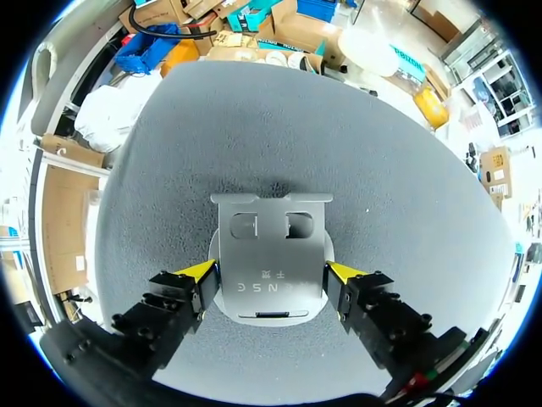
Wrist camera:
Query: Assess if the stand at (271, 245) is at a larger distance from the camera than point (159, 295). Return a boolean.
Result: True
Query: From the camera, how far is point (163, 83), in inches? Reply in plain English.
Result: Point (163, 83) sits 4.7 in from the camera.
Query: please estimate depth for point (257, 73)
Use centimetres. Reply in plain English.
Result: Along the camera's viewing axis, point (257, 73) is 12.0 cm out.
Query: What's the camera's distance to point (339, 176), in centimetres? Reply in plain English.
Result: The distance between the lens and point (339, 176) is 11.5 cm.
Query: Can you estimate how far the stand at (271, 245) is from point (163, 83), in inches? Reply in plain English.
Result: distance from point (163, 83) to the stand at (271, 245) is roughly 6.7 in
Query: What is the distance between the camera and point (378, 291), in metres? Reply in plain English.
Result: Point (378, 291) lies at roughly 0.060 m from the camera.
